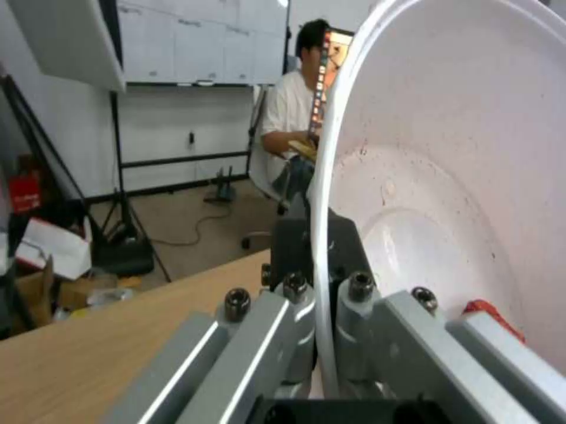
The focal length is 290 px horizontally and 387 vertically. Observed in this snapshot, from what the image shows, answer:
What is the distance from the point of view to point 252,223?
9.069ft

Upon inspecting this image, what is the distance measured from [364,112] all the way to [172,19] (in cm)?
263.9

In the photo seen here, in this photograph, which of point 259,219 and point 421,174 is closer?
point 421,174

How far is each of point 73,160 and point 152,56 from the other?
952 millimetres

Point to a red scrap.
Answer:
[492,311]

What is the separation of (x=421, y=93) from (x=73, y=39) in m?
1.499

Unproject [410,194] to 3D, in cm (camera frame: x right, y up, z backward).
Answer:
(9.9, 1.2, -22.1)

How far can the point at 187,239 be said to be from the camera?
7.829 feet

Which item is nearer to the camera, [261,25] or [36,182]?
[36,182]

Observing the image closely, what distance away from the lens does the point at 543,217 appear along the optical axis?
204 mm

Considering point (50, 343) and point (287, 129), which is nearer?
point (50, 343)

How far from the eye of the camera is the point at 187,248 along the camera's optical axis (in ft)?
7.515

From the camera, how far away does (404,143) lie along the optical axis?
0.219m

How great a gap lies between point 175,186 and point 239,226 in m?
0.799

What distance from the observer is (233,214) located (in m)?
2.846

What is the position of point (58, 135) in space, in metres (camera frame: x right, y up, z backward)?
(-1.813, 0.480, -2.302)

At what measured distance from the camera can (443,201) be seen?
0.225 meters

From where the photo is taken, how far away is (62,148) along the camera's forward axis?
2346mm
